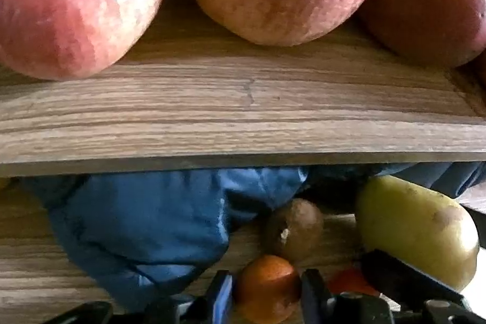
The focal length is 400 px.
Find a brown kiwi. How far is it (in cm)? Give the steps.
Position in the image: (294, 227)
Endpoints: (268, 219), (320, 239)
Apparent size = √((320 − 268)² + (239 − 219)²) = 56 px
Real size ≈ 2.5 cm
Distance = focal length × real size / apparent size = 400 × 2.5 / 56 = 17.9 cm
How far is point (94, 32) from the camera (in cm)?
8.9
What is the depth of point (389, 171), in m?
0.174
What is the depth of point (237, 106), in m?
0.133
